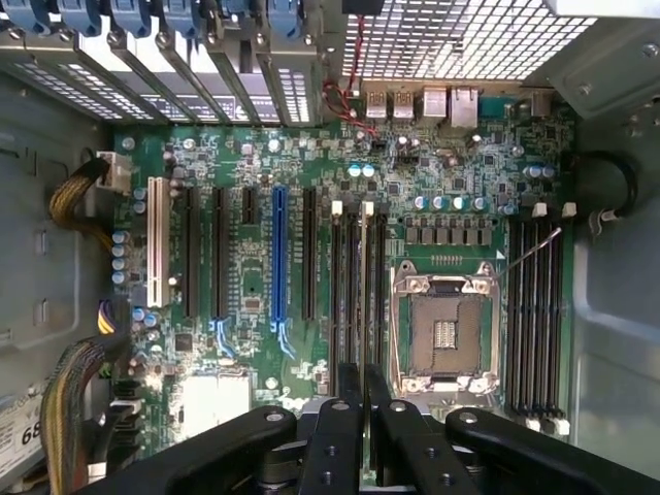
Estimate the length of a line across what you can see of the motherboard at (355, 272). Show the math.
True size ≈ 31.9 cm
Edge pixels: (116, 293), (570, 255)
Size in pixels = √((570 − 116)² + (293 − 255)²) = 456 px
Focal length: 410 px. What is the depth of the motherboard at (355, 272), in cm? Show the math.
Distance from the camera = focal length × true size / size in pixels = 410 × 31.9 / 456 = 28.7 cm
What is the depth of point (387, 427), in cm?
9.8
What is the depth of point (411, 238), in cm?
27.6
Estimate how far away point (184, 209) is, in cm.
27.2
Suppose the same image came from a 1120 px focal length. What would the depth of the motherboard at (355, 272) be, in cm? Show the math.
Distance from the camera = focal length × true size / size in pixels = 1120 × 31.9 / 456 = 78.4 cm
